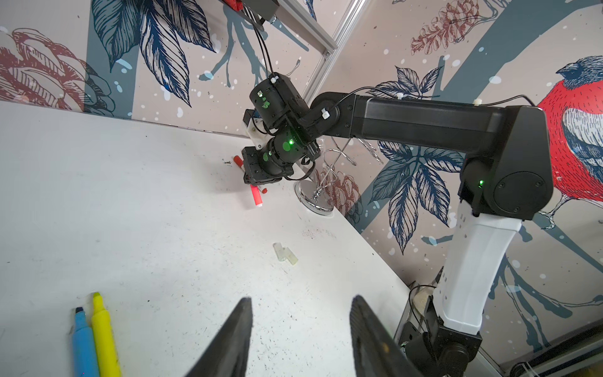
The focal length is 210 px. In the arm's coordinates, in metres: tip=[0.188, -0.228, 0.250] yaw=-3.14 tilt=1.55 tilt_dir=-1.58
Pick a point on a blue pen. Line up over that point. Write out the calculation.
Blue pen: pixel (84, 351)
Going straight down, the gripper lands: below the image
Gap right in the image ≈ -0.106 m
Gap up in the image ≈ 0.052 m
Image right, in the arm's axes = (cos(yaw), sin(yaw)) = (cos(-3.14), sin(-3.14)) = (-1.000, -0.002)
Image up, in the arm's axes = (-sin(yaw), cos(yaw)) = (0.002, -1.000)
Move = gap right × image right + gap up × image up = -0.106 × (-1.000, -0.002) + 0.052 × (0.002, -1.000) = (0.106, -0.052) m
Goal = tip + move = (0.188, -0.228) + (0.106, -0.052) = (0.294, -0.280) m
Length of the move = √(0.106² + (-0.052)²) = 0.118 m
Lined up before the move (within 0.02 m)? 0.118 ≥ 0.02, so no
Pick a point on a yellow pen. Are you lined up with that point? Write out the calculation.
Yellow pen: pixel (101, 319)
Going straight down, the gripper lands: below the image
Gap right in the image ≈ -0.111 m
Gap up in the image ≈ 0.079 m
Image right, in the arm's axes = (cos(yaw), sin(yaw)) = (cos(-3.14), sin(-3.14)) = (-1.000, -0.002)
Image up, in the arm's axes = (-sin(yaw), cos(yaw)) = (0.002, -1.000)
Move = gap right × image right + gap up × image up = -0.111 × (-1.000, -0.002) + 0.079 × (0.002, -1.000) = (0.111, -0.079) m
Goal = tip + move = (0.188, -0.228) + (0.111, -0.079) = (0.299, -0.307) m
Length of the move = √(0.111² + (-0.079)²) = 0.136 m
Lined up (within 0.02 m)? 0.136 ≥ 0.02, so no
